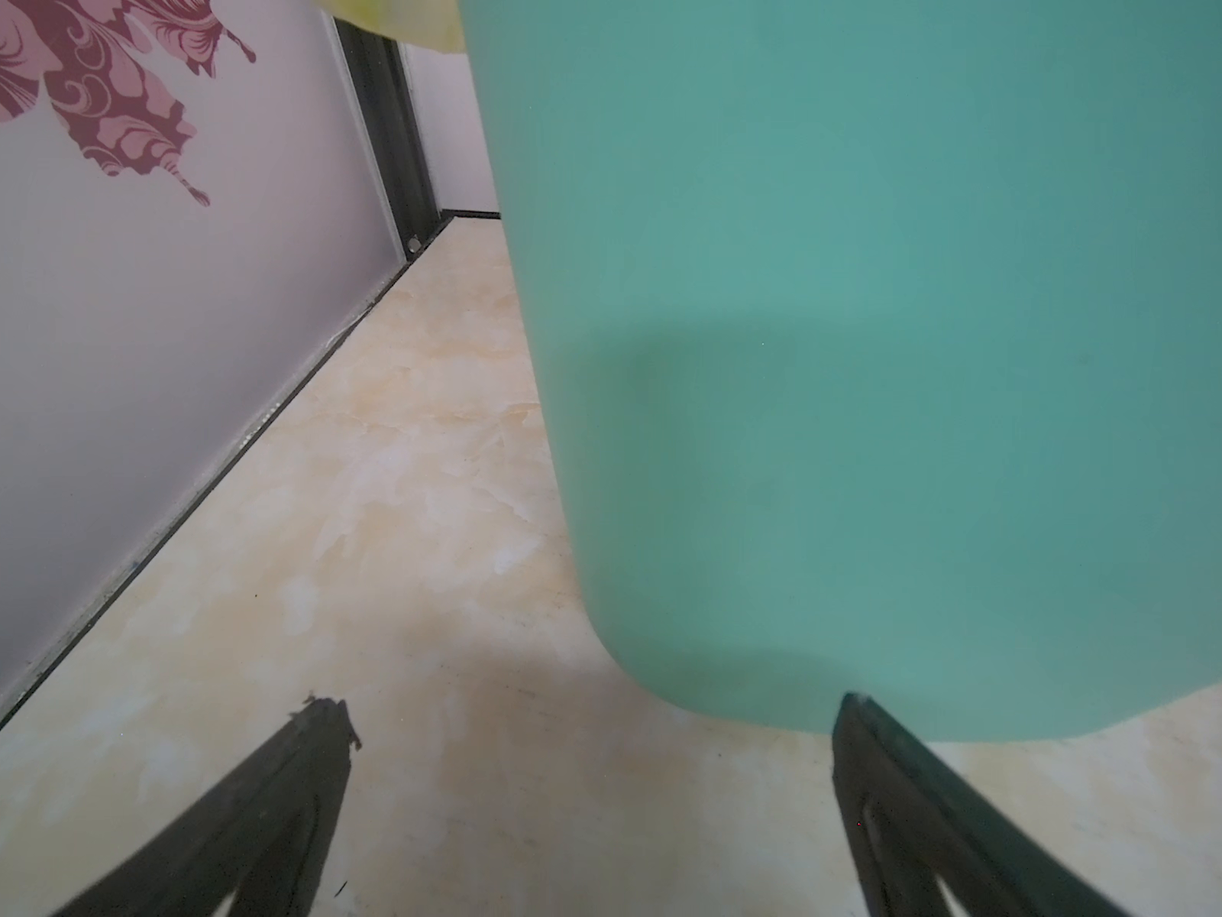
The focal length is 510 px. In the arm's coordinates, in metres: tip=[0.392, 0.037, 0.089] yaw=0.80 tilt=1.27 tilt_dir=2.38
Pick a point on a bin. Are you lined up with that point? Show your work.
Bin: at (874, 318)
Spot straight below the gripper: (591, 842)
Offset right in the picture ≈ 0.046 m
Offset up in the picture ≈ 0.030 m
Picture right, in the arm's axes = (cos(yaw), sin(yaw)) = (cos(0.80), sin(0.80)) = (0.697, 0.717)
Picture up, in the arm's axes = (-sin(yaw), cos(yaw)) = (-0.717, 0.697)
Move = offset right × picture right + offset up × picture up = 0.046 × (0.697, 0.717) + 0.030 × (-0.717, 0.697) = (0.011, 0.054) m
Target = tip + move = (0.392, 0.037) + (0.011, 0.054) = (0.403, 0.091) m
Length of the move = √(0.011² + 0.054²) = 0.055 m
Lined up (within 0.02 m)? 0.055 ≥ 0.02, so no
